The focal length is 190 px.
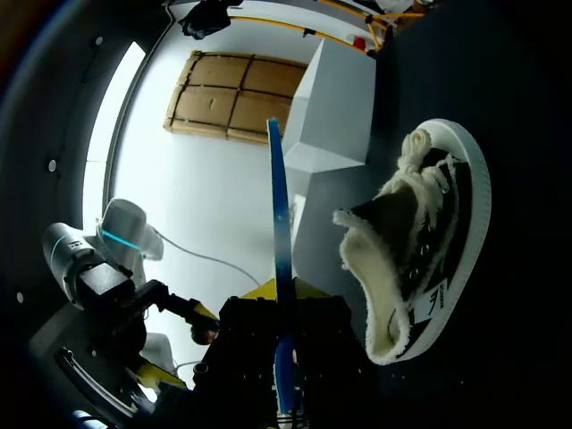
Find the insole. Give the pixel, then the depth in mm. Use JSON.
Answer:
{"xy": [278, 260], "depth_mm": 91}

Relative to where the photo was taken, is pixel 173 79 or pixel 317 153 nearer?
pixel 317 153

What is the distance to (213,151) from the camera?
139.0cm

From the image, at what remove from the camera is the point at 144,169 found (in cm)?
130.3

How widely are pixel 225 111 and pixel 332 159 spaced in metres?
1.23

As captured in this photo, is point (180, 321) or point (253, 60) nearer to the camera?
point (253, 60)

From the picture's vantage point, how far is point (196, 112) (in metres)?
1.22

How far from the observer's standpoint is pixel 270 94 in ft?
4.12

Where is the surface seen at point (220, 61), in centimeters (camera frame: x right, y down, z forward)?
(-57.3, -128.7, 115.1)

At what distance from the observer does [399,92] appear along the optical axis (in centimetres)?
24.3

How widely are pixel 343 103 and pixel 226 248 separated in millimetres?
1478

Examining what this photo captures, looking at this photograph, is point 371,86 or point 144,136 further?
point 144,136

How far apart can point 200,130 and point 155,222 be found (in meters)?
0.89

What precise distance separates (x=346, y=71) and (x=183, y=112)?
1.40 metres

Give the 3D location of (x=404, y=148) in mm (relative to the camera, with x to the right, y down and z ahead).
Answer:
(107, -58, 143)

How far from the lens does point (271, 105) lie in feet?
4.17

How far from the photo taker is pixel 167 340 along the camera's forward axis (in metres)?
0.39

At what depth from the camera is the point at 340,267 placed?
36.5 cm
